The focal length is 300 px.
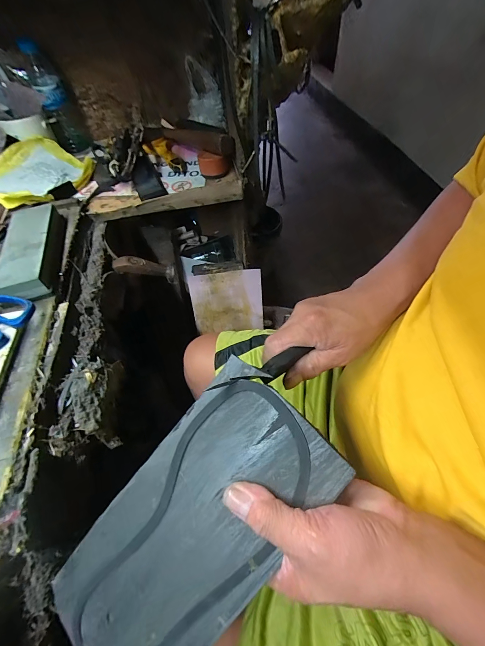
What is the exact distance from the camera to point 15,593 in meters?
0.23

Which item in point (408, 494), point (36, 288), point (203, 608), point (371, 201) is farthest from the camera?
point (371, 201)

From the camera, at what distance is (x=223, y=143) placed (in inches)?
21.07

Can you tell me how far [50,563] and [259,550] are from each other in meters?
0.18

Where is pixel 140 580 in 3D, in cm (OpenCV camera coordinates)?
(-7.8, 19.7, 22.8)

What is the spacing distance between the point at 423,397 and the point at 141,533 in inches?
9.75

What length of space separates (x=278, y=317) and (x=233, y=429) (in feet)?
2.32

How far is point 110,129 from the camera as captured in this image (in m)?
0.70

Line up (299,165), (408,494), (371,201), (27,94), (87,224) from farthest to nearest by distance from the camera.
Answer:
1. (371,201)
2. (299,165)
3. (27,94)
4. (87,224)
5. (408,494)

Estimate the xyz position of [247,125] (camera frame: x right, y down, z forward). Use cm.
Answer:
(0.8, -31.8, 49.3)

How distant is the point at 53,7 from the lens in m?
0.60

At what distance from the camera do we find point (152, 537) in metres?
0.23

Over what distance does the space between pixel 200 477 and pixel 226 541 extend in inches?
1.86

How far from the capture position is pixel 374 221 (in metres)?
2.05

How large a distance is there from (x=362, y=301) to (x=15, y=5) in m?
0.89

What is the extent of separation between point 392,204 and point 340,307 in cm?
214.7

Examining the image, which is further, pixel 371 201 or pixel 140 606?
pixel 371 201

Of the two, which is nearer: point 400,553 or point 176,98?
point 400,553

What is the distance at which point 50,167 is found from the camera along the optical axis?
60.1 cm

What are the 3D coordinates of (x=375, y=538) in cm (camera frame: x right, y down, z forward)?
(8.0, 12.9, 17.8)

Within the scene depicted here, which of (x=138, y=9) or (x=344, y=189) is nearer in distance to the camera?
(x=138, y=9)

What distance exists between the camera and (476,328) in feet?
0.69

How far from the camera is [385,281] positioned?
0.32 meters
